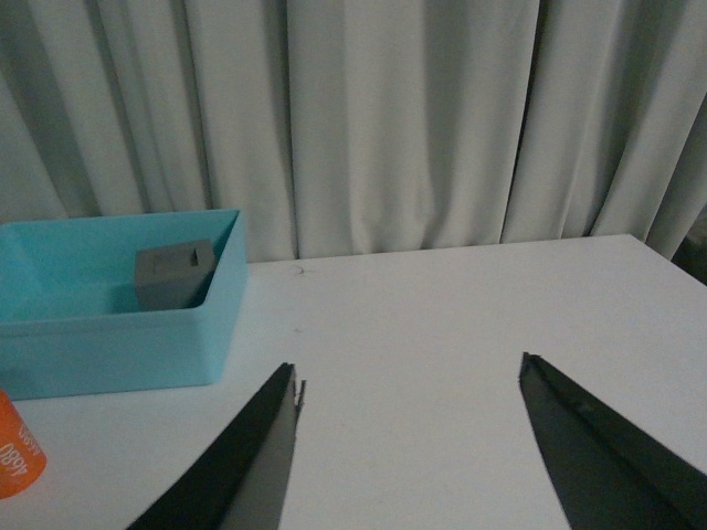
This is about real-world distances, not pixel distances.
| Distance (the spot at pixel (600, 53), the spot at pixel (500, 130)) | 14.8 centimetres |
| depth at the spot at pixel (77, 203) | 62.0 centimetres |
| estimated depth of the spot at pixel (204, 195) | 61.4 centimetres |
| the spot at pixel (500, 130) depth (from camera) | 59.9 centimetres |
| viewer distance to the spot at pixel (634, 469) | 6.5 centimetres |
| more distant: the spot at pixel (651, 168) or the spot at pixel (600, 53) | the spot at pixel (651, 168) |
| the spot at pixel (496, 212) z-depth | 67.7 centimetres |
